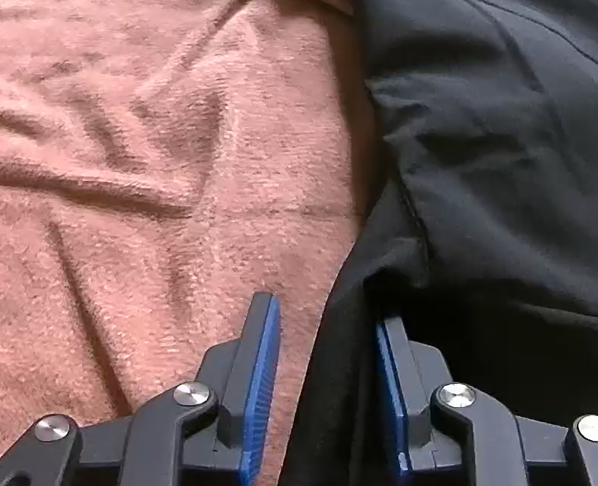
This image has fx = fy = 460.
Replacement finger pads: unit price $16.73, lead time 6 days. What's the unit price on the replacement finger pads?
The unit price is $16.73.
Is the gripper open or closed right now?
The gripper is open, with a gap between its fingers.
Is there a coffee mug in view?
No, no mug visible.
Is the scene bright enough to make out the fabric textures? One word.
Yes
Give the 3D distance separating the rumpled pink-brown blanket at pixel (29, 84) and the surface at (253, 177). In centimeters, please. Round it.
10 cm or so.
What's the z-distance of the surface at (532, 59) from the camera, in centimeters? Round it.
I'd say 14 cm.
